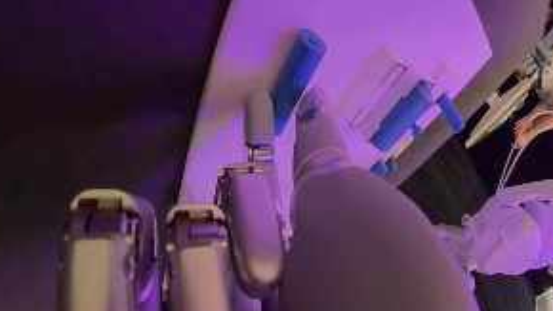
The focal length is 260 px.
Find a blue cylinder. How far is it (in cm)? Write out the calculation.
Pixel: (418, 102)
Endpoints: (374, 145), (429, 90)
Size in the image = sqrt((429 - 374)^2 + (145 - 90)^2) = 78 px
Actual size ≈ 6.1 cm
Depth = focal length * actual size / size in the image = 260 * 6.1 / 78 = 20.3 cm
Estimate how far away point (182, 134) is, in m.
0.126
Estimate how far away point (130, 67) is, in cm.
8.3
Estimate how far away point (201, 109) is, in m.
0.119
